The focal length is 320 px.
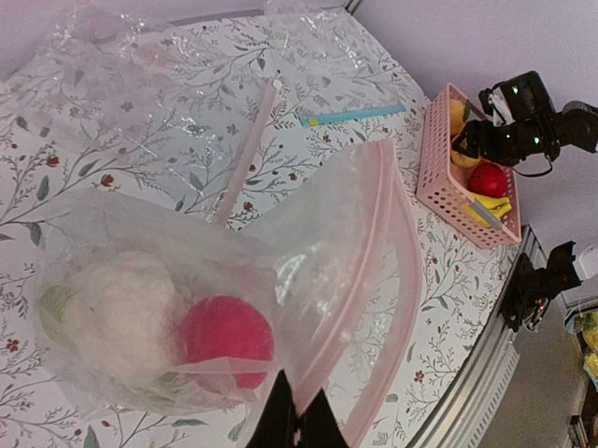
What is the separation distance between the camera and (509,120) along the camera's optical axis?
0.441 m

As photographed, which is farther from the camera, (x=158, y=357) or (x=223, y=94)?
(x=223, y=94)

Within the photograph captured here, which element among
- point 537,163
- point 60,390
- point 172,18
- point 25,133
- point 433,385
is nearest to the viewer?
point 60,390

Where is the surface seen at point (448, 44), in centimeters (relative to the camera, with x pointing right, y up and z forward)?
(35.4, 41.0, 60.8)

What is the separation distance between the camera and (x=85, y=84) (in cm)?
33.0

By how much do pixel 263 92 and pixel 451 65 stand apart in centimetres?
48.8

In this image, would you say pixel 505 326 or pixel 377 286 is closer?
pixel 377 286

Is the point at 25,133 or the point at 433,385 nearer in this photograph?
the point at 25,133

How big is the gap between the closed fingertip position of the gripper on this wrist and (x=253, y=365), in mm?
138

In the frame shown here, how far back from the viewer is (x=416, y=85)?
660mm

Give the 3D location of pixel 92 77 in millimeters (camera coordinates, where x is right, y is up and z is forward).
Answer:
(-274, 192, 338)

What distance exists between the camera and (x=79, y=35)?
0.304m

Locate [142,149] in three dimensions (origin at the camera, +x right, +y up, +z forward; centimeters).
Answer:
(-17.9, 8.2, 33.6)

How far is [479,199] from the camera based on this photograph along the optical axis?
522 mm

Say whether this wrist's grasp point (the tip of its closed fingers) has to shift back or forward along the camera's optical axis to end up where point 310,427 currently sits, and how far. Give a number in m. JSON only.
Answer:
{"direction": "back", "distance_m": 0.031}

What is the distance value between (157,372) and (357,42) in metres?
0.706

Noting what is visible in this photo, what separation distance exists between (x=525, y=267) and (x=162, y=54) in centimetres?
80.8

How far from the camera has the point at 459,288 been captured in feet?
1.527

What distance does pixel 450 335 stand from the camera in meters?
0.422

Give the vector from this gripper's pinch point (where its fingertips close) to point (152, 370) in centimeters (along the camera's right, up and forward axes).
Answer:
(-11.1, -6.5, 11.8)

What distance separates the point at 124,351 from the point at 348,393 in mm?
256

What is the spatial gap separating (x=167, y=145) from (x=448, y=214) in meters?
0.435

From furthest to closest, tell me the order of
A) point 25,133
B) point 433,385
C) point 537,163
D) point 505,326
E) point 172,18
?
point 537,163, point 505,326, point 172,18, point 433,385, point 25,133

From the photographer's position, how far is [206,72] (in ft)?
1.371

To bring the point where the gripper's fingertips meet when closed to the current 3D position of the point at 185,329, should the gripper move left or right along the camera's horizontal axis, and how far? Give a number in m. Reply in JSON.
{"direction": "left", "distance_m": 0.084}

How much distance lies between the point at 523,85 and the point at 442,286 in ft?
1.094

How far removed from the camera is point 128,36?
0.369 metres
